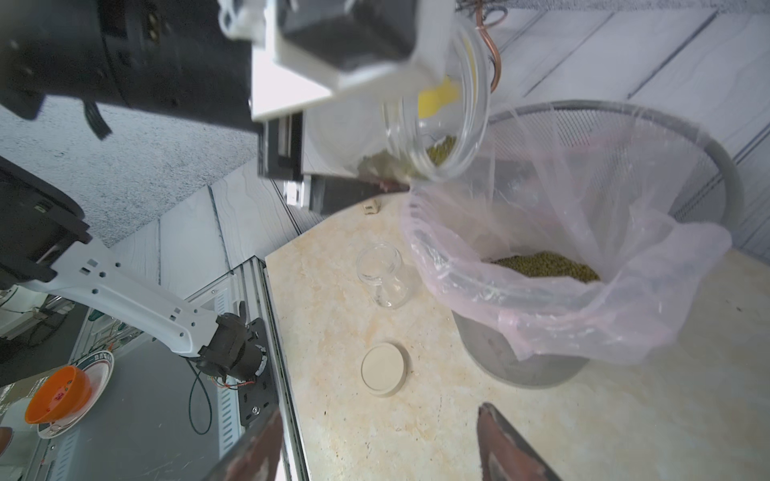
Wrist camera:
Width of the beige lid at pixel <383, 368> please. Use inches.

3.0

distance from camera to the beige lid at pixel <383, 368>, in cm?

44.2

